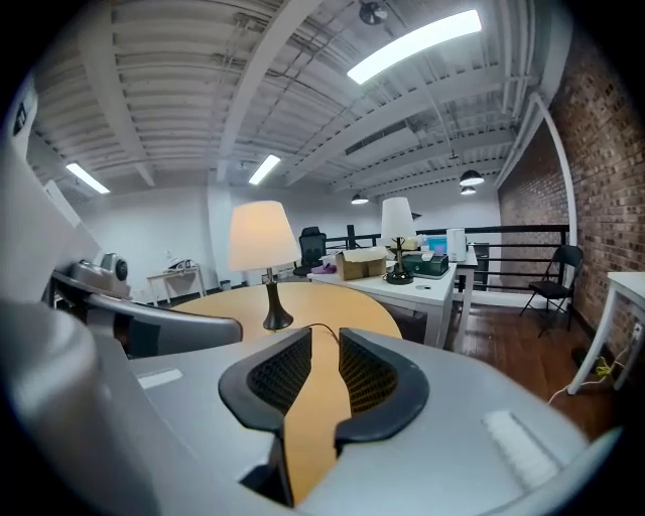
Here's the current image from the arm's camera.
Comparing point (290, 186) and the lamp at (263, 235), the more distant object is point (290, 186).
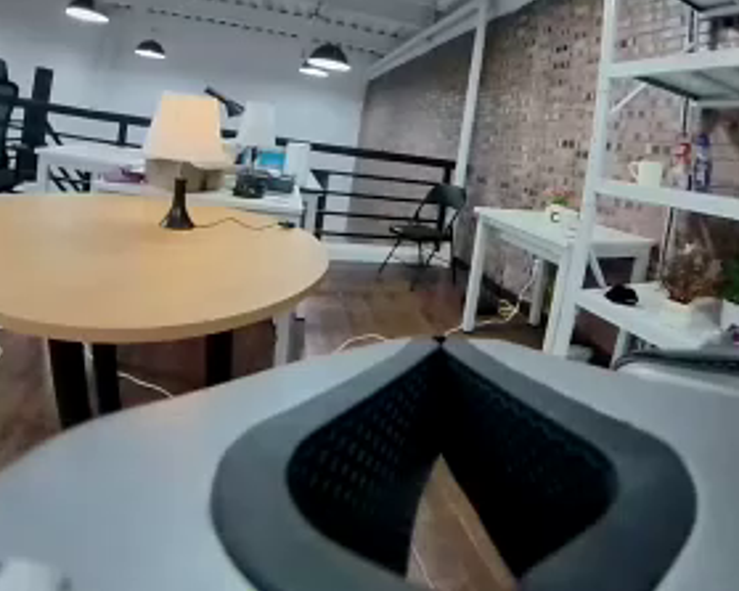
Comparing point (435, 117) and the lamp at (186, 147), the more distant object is point (435, 117).
